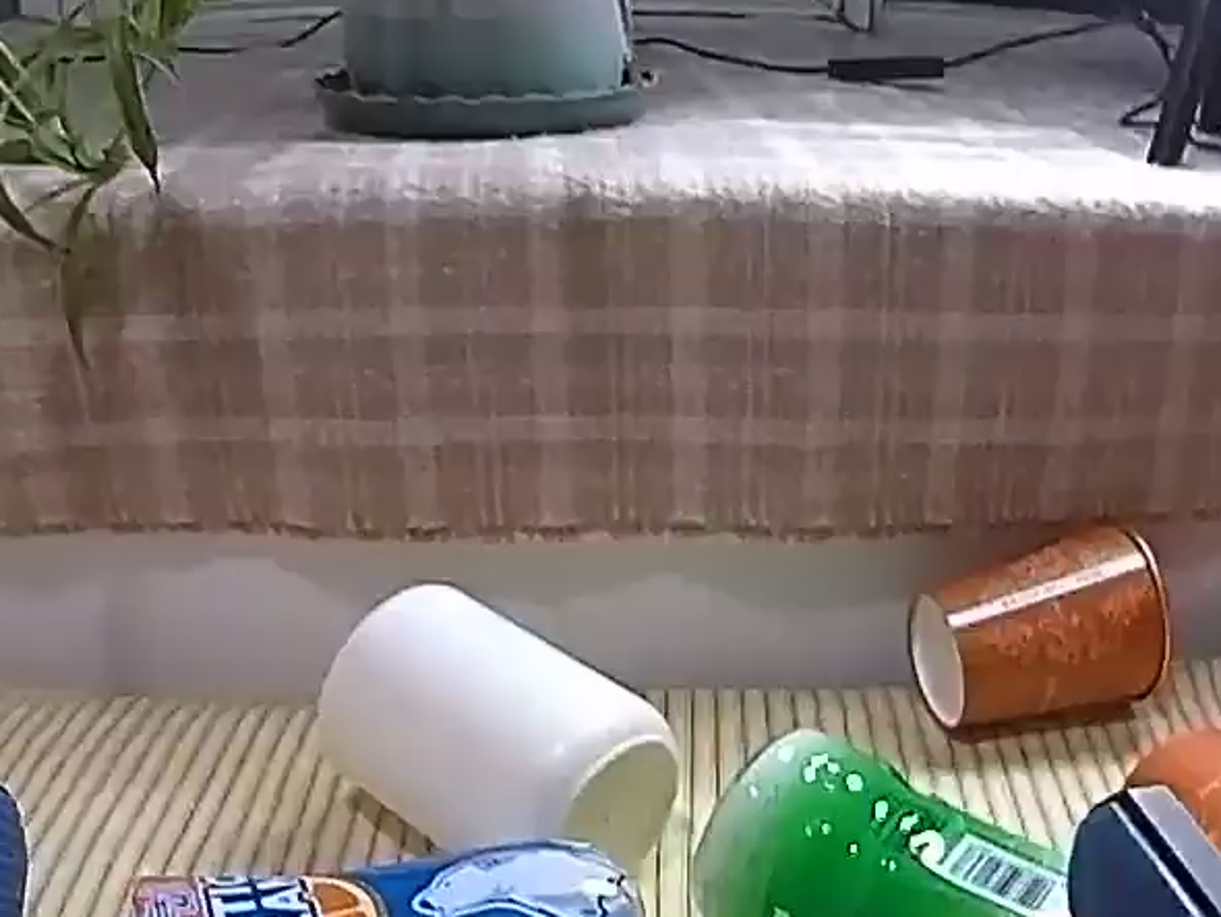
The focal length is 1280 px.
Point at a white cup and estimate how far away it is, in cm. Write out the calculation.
Pixel: (454, 713)
Edge pixels: (339, 651), (657, 841)
Span in pixels = √((657 − 339)² + (841 − 651)²) = 370 px
True span ≈ 11.3 cm
Depth = focal length × true span ÷ span in pixels = 1280 × 11.3 ÷ 370 = 39.1 cm
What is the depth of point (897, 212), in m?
0.423
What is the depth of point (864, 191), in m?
0.427
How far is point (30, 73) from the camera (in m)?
0.385
